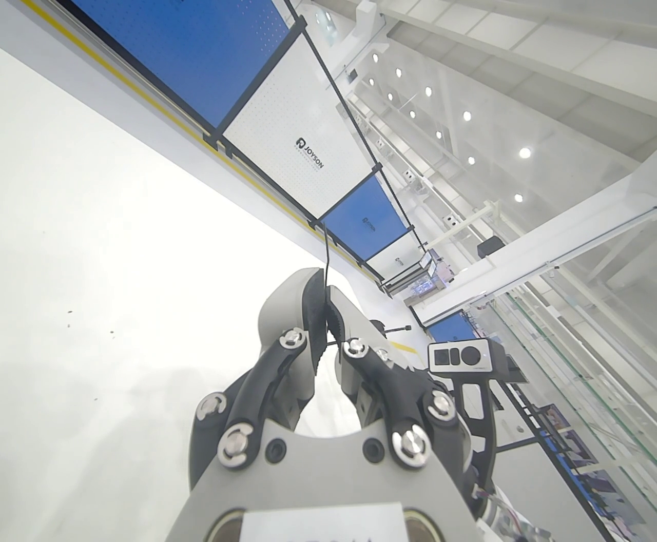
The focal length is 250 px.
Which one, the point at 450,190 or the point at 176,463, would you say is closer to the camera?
the point at 176,463

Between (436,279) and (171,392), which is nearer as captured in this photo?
(171,392)

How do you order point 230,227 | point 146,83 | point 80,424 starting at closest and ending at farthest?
point 80,424 → point 230,227 → point 146,83

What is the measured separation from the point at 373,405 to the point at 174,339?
8.36 inches

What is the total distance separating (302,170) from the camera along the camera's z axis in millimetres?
2240

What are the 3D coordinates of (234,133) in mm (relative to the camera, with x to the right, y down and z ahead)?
(-741, -1241, 1876)

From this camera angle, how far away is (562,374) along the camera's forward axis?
362.3 centimetres

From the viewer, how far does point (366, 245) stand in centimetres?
329.4

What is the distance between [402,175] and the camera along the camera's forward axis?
481.9cm

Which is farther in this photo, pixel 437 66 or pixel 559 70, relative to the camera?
pixel 437 66

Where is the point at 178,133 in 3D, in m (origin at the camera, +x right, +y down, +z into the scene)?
(-1.001, -1.041, 1.561)

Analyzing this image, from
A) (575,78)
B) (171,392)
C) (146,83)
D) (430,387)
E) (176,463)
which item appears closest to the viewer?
(430,387)

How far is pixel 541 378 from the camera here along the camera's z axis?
373.2 centimetres

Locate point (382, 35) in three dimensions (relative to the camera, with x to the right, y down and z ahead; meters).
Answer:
(1.072, -4.696, 4.232)

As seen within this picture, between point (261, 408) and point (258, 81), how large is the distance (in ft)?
7.374

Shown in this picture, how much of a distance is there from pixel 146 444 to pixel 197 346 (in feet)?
0.291

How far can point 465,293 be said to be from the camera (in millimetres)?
3364

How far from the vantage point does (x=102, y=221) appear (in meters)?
0.224

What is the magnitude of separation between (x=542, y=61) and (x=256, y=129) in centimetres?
329.8

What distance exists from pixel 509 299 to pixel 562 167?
2.134 metres

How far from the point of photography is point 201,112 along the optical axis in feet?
5.632

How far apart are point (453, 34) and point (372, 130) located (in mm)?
2031

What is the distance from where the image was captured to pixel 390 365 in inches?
3.34
